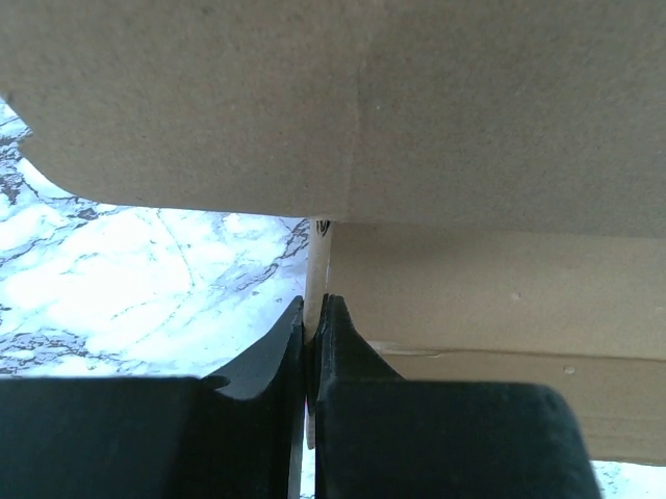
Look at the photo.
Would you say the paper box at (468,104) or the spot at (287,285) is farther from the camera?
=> The spot at (287,285)
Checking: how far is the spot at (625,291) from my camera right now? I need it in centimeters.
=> 18.3 cm
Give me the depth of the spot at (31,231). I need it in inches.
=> 6.8 in
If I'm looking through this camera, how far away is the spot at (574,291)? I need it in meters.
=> 0.182 m
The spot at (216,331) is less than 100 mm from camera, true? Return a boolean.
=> False
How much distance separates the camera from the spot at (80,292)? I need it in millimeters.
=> 176 mm
